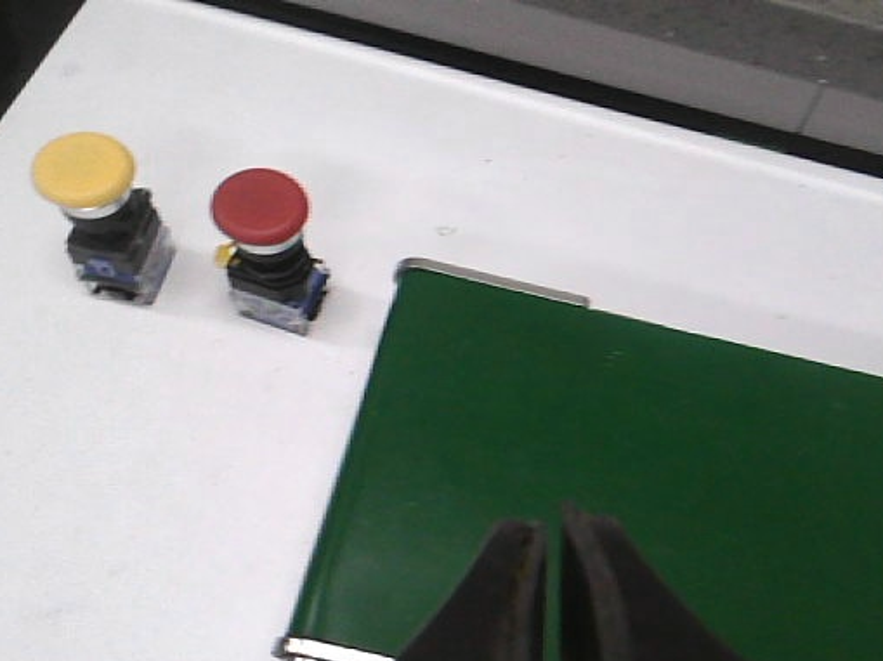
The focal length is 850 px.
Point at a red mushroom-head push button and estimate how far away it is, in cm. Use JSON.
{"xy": [266, 233], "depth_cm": 33.8}
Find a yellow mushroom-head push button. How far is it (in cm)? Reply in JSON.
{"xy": [94, 189], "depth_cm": 33.5}
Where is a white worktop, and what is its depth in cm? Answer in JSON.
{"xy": [148, 502], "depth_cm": 35.5}
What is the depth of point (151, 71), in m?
0.465
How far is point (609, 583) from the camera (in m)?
0.094
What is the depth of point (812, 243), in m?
0.470
